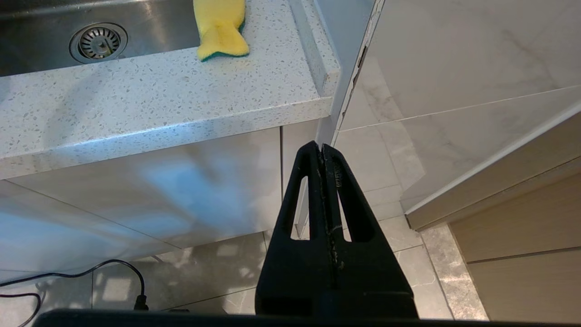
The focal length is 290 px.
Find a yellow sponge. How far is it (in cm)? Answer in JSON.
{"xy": [221, 27], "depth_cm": 32.2}
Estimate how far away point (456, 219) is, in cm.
82.8
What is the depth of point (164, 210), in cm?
58.9
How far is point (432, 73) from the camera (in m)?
0.287
